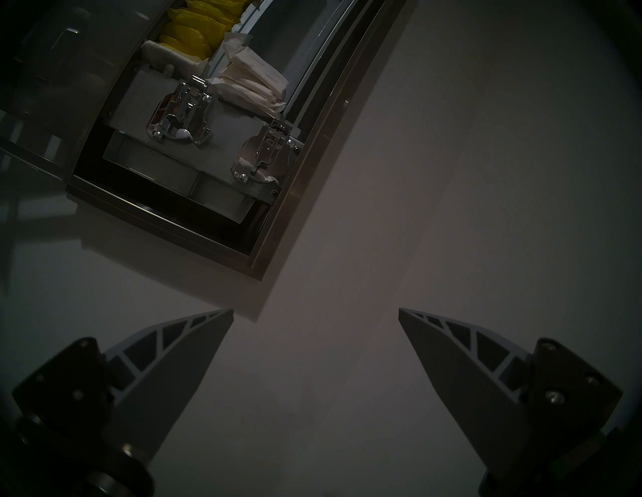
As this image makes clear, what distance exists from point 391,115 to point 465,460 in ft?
3.009

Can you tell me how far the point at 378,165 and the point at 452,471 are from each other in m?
0.887

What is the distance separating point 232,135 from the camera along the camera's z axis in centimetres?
32.3

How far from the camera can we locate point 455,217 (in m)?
0.457

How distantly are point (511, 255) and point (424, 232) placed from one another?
8.87 inches

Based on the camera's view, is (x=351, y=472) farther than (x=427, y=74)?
Yes

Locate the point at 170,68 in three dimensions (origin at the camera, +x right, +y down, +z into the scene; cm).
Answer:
(-20.0, -24.3, 28.6)

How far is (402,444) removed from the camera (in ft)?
1.744

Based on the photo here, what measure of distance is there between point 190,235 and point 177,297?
0.126m

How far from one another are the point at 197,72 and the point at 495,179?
55.5cm

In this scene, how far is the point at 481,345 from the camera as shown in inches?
2.86

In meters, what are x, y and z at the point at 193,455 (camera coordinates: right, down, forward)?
(-0.258, 0.440, 0.425)

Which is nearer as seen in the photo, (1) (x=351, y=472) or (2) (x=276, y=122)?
(2) (x=276, y=122)

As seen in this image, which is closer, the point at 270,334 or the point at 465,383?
the point at 465,383

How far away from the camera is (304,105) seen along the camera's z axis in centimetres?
34.8

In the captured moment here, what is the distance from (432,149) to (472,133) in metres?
0.105

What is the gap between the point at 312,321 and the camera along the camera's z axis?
0.439 metres

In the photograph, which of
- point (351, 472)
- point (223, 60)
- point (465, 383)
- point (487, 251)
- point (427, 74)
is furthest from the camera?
point (351, 472)

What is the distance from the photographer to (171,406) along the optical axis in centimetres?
6.7

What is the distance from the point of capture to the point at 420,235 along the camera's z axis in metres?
0.462

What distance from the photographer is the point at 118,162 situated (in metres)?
0.289

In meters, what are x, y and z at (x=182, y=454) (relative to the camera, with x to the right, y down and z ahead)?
(-0.281, 0.437, 0.419)

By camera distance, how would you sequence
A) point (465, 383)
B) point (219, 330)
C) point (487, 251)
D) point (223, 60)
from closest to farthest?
1. point (465, 383)
2. point (219, 330)
3. point (223, 60)
4. point (487, 251)
